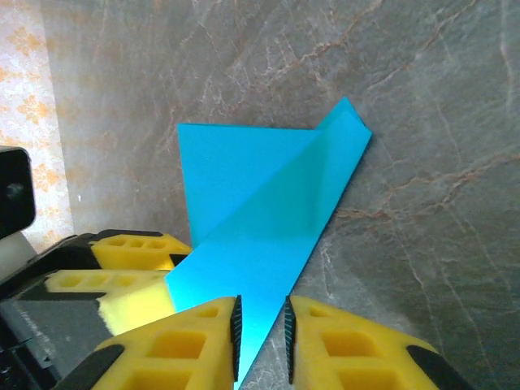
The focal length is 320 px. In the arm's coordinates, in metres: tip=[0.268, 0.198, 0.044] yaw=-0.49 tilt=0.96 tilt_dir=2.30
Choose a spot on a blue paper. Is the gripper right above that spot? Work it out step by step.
Blue paper: pixel (252, 170)
Spot straight below the gripper: (332, 284)
Gap right in the picture ≈ -0.029 m
Gap up in the picture ≈ 0.038 m
Picture right, in the arm's axes = (cos(yaw), sin(yaw)) = (cos(-0.49), sin(-0.49)) = (0.882, -0.471)
Picture up, in the arm's axes = (-sin(yaw), cos(yaw)) = (0.471, 0.882)
Move = gap right × picture right + gap up × picture up = -0.029 × (0.882, -0.471) + 0.038 × (0.471, 0.882) = (-0.008, 0.047) m
New position = tip + move = (0.268, 0.198) + (-0.008, 0.047) = (0.260, 0.245) m
Length of the move = √((-0.008)² + 0.047²) = 0.048 m
Lined up (within 0.02 m)? 0.048 ≥ 0.02, so no
